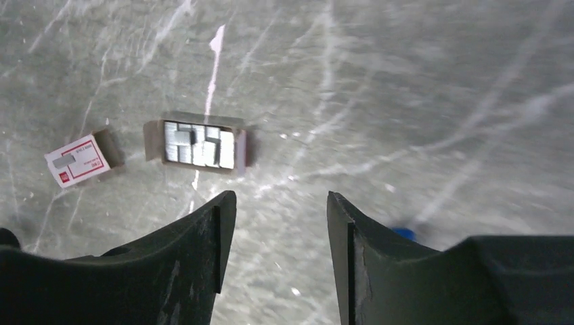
1. Could you check which is nearer to the camera, the spot at (306, 69) or the spot at (142, 170)?
the spot at (306, 69)
2. If I'm looking through this camera, how far away is the spot at (104, 165), in mm?
270 mm
3. Looking at this photo, what's the depth of the spot at (235, 143), in mm?
250 mm
4. How do the spot at (218, 56) and the spot at (375, 276) compare, which is closer to the camera?
the spot at (375, 276)
5. How far is the spot at (15, 179) from where the picture was taken, in mm?
325 mm
